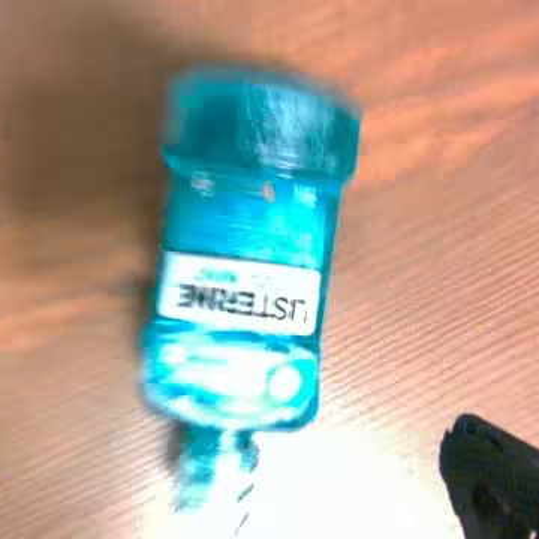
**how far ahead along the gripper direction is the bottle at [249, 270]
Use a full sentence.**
Ignoring sideways offset, the bottle at [249, 270] is ahead of the fingertips along the tool axis by 9.9 cm.

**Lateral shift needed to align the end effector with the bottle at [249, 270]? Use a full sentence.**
Taken left-right from the claw, the bottle at [249, 270] is located 1.7 cm right.

